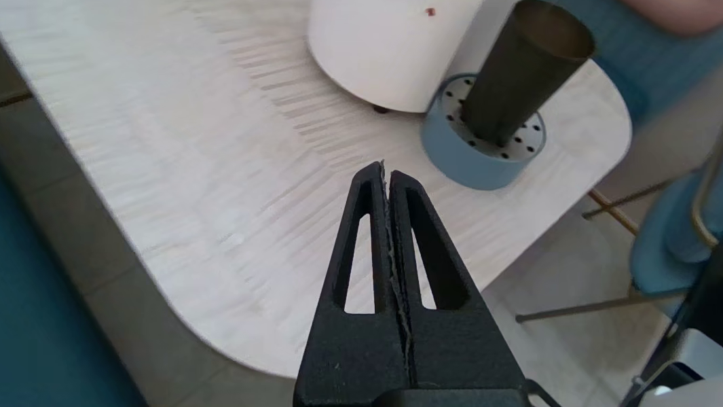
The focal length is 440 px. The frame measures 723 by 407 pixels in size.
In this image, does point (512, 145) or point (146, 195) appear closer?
point (146, 195)

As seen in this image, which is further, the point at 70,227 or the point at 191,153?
the point at 70,227

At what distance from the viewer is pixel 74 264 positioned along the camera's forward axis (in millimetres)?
1116

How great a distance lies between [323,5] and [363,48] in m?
0.063

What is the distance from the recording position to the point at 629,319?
1.381 metres

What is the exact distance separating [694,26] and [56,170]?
172.3 centimetres

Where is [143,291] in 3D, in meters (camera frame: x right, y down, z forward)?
(-0.562, 0.225, 1.117)

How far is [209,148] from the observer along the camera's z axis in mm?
416

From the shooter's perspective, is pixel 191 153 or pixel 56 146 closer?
pixel 191 153

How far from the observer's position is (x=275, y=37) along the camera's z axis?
0.526m

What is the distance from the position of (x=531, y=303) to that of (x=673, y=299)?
45.8 centimetres

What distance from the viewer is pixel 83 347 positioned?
0.558 metres

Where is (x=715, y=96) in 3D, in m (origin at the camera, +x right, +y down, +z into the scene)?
(0.910, -0.275, 1.168)

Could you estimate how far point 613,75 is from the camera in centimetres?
125.1

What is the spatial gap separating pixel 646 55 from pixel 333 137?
1129 mm

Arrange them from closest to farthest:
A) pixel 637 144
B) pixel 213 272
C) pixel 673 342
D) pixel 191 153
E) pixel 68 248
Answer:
pixel 213 272, pixel 191 153, pixel 673 342, pixel 68 248, pixel 637 144

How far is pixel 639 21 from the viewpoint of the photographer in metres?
1.169

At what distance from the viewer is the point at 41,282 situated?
59.3 centimetres

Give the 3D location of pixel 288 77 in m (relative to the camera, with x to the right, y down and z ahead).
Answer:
(-0.083, -0.142, 0.494)

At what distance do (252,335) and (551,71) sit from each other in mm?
313

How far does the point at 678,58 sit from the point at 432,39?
1.089m

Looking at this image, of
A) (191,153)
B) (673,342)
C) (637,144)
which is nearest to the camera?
(191,153)

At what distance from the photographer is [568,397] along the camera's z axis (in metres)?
1.199
